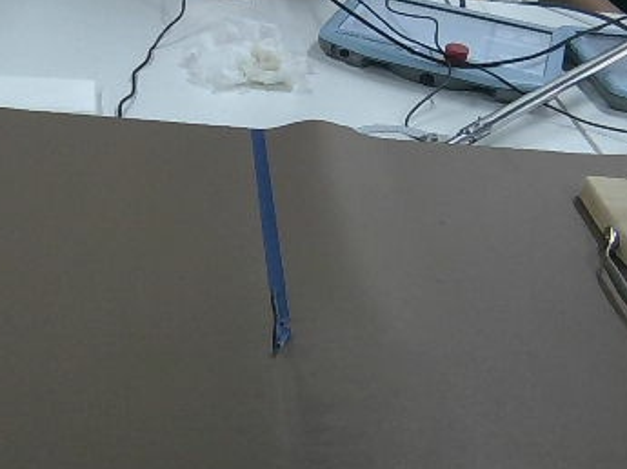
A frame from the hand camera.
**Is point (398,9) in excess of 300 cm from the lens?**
no

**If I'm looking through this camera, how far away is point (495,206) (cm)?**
61.2 cm

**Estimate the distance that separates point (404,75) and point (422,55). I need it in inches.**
1.3 in

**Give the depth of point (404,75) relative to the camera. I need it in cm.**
103.2 cm

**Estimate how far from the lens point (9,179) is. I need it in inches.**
21.6 in

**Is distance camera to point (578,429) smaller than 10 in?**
no

